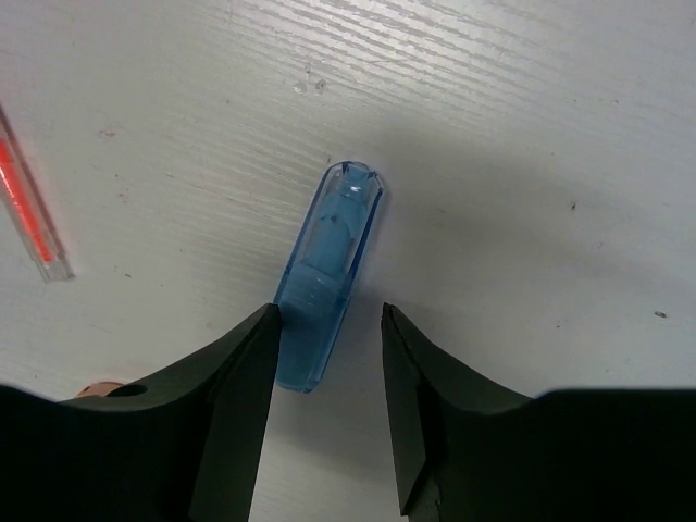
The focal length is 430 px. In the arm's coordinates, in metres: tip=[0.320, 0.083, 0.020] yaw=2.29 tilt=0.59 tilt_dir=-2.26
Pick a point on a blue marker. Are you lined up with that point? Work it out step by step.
Blue marker: at (315, 288)
Where the gripper would land: (330, 314)
Gap right in the image ≈ -0.004 m
Gap up in the image ≈ 0.012 m
Image right, in the arm's axes = (cos(yaw), sin(yaw)) = (cos(2.29), sin(2.29)) = (-0.659, 0.752)
Image up, in the arm's axes = (-sin(yaw), cos(yaw)) = (-0.752, -0.659)
Move = gap right * image right + gap up * image up = -0.004 * (-0.659, 0.752) + 0.012 * (-0.752, -0.659) = (-0.006, -0.011) m
Goal = tip + move = (0.320, 0.083) + (-0.006, -0.011) = (0.314, 0.072) m
Length of the move = sqrt((-0.006)^2 + (-0.011)^2) = 0.013 m
Lined up (within 0.02 m)? 0.013 < 0.02, so yes
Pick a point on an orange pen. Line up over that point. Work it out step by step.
Orange pen: at (23, 201)
Where the gripper would land: (330, 314)
Gap right in the image ≈ -0.114 m
Gap up in the image ≈ 0.036 m
Image right, in the arm's axes = (cos(yaw), sin(yaw)) = (cos(2.29), sin(2.29)) = (-0.659, 0.752)
Image up, in the arm's axes = (-sin(yaw), cos(yaw)) = (-0.752, -0.659)
Move = gap right * image right + gap up * image up = -0.114 * (-0.659, 0.752) + 0.036 * (-0.752, -0.659) = (0.048, -0.109) m
Goal = tip + move = (0.320, 0.083) + (0.048, -0.109) = (0.368, -0.026) m
Length of the move = sqrt(0.048^2 + (-0.109)^2) = 0.119 m
Lined up before the move (within 0.02 m)? 0.119 >= 0.02, so no
